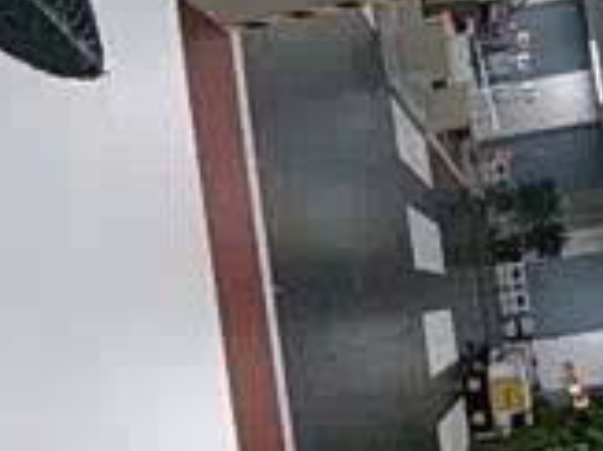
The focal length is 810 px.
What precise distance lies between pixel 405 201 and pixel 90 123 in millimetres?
6354

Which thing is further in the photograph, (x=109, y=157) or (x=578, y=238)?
(x=578, y=238)

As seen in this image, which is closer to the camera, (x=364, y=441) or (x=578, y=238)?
(x=364, y=441)

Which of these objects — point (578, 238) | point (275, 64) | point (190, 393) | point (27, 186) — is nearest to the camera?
point (27, 186)

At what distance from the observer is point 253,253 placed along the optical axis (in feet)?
10.641

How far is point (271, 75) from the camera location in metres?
3.853

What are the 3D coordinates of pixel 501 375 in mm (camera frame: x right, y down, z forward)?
(2238, 1678, 8714)

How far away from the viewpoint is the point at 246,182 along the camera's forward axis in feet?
10.845

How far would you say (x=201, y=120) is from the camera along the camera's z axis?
297.5 cm

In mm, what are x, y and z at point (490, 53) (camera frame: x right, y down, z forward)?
(2130, -1932, 8937)

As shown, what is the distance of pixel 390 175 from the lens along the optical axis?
635.0 centimetres

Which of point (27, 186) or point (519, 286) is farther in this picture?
point (519, 286)

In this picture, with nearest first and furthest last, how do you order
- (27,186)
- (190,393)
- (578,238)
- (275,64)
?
1. (27,186)
2. (190,393)
3. (275,64)
4. (578,238)

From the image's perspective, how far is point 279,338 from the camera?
332.5 cm

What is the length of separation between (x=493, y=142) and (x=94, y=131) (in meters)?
9.119

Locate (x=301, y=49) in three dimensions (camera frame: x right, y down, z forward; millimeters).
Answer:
(17, -937, 4414)

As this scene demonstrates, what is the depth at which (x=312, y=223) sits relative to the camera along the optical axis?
160.86 inches

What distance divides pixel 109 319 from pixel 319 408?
3324mm

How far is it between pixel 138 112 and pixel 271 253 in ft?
9.476

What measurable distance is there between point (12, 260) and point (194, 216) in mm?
216

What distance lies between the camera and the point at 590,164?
8.910 meters

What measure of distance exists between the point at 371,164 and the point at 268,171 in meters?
2.327

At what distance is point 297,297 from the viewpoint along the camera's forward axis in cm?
366.7
